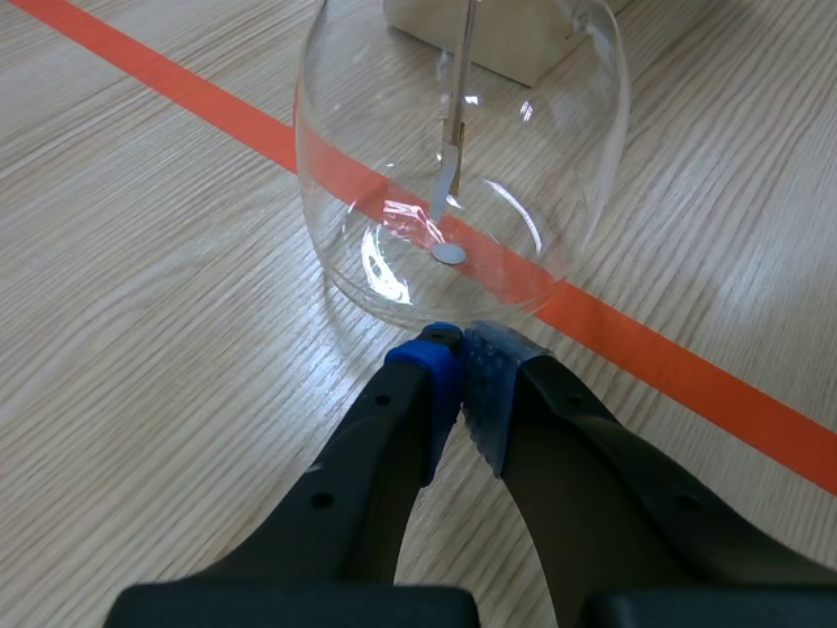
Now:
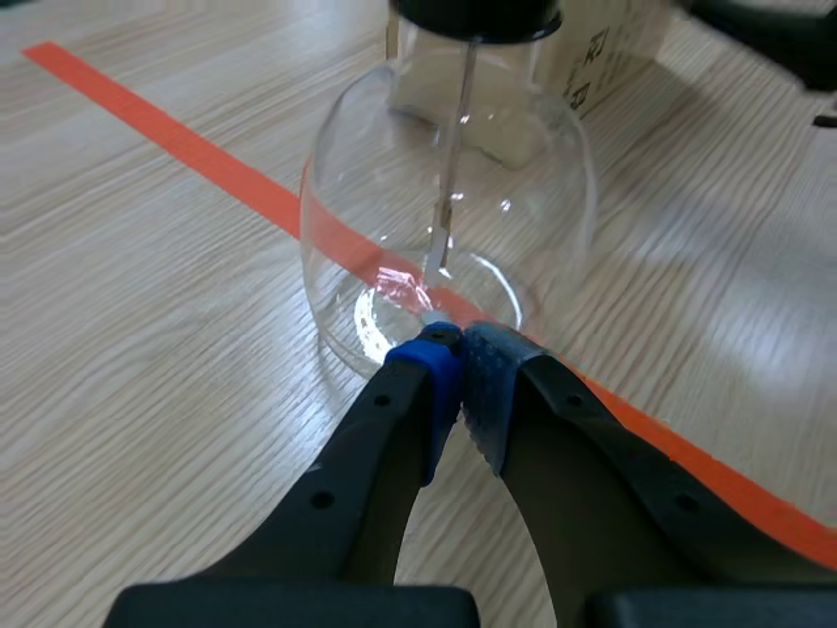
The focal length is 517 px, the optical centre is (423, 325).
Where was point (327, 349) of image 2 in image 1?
[334, 289]
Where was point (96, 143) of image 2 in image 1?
[72, 81]
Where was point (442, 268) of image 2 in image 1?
[454, 199]
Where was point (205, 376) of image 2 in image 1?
[206, 322]
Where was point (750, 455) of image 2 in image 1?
[792, 384]
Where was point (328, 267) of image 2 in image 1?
[331, 202]
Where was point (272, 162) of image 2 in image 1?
[264, 93]
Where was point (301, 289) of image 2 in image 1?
[303, 227]
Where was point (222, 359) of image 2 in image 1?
[223, 303]
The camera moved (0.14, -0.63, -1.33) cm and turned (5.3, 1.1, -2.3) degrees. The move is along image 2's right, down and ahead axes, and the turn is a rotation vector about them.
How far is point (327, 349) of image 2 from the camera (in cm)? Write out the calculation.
Same point in image 1: (334, 289)
Lens distortion: small
Without the rotation = (334, 289) rotated by (-5.3, -1.1, 2.3) degrees = (325, 333)
Shift in y = 333 - 349 = -16 px
Pixels from centre = 333 - 325 = 8 px
Depth = (focal length · move down - pixels from centre · move ahead) / shift = (517 · (-0.63) - 8 · (-1.33)) / (-16) = (-325.71 - (-10.64)) / (-16) = -315.07 / (-16) = 19.7 cm
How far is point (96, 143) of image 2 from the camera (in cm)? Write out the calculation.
Same point in image 1: (72, 81)
Lens distortion: small
Without the rotation = (72, 81) rotated by (-5.3, -1.1, 2.3) degrees = (80, 121)
Shift in y = 121 - 143 = -22 px
Pixels from centre = 121 - 325 = -204 px
Depth = (focal length · move down - pixels from centre · move ahead) / shift = (517 · (-0.63) - (-204) · (-1.33)) / (-22) = (-325.71 - 271.32) / (-22) = -597.03 / (-22) = 27.1 cm
